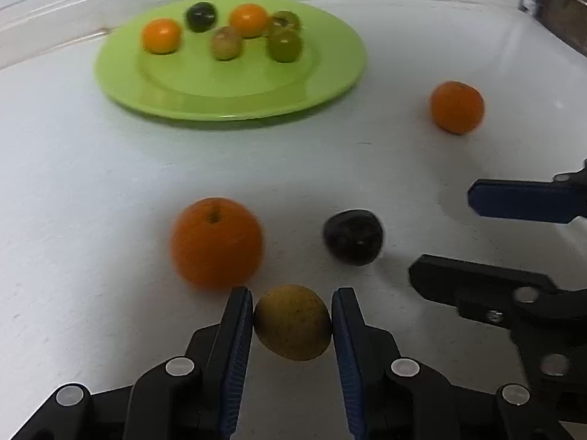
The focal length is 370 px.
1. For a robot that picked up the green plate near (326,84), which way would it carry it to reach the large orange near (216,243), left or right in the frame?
left
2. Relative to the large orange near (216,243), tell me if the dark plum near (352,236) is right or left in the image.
right
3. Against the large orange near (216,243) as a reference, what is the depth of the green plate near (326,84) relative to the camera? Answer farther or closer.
farther
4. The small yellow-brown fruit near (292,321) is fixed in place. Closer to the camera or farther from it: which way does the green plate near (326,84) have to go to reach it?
closer
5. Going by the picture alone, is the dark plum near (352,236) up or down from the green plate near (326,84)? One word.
down
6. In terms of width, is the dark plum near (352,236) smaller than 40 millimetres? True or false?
True.
